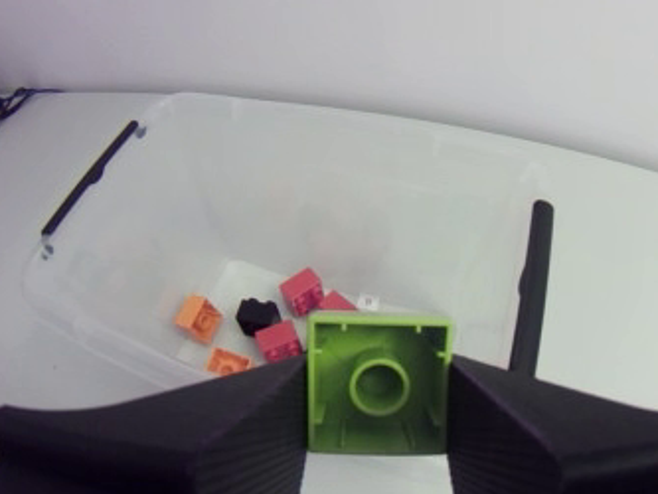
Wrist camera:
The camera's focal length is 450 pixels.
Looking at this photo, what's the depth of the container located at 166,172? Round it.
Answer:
about 13 inches
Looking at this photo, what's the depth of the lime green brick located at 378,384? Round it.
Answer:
about 4 inches
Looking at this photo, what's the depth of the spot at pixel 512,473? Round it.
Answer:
about 2 inches
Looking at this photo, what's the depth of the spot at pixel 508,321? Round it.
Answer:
about 7 inches
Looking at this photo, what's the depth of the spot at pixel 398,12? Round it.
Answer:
about 18 inches
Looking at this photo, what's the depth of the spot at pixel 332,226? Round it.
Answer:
about 14 inches
